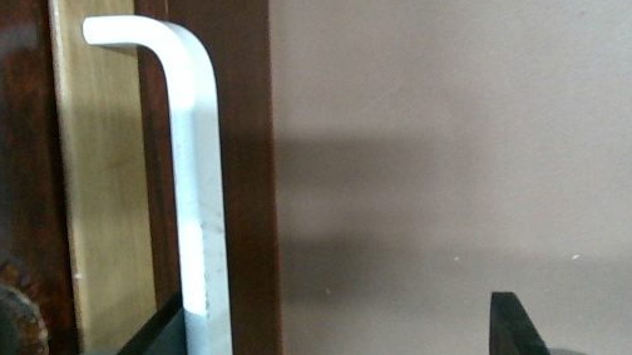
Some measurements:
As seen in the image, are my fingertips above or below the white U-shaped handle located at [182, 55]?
below
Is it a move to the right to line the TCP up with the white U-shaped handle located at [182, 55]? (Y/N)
N
